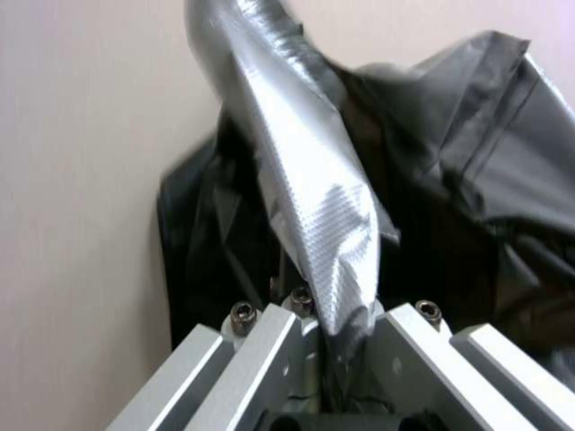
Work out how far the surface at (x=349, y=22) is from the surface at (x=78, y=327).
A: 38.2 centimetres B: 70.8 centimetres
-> A
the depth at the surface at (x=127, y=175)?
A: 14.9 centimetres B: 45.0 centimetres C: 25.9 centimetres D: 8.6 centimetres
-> C
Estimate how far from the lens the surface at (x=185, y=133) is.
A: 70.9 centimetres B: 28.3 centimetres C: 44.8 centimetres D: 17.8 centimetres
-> B
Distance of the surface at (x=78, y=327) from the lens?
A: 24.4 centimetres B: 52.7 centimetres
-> A
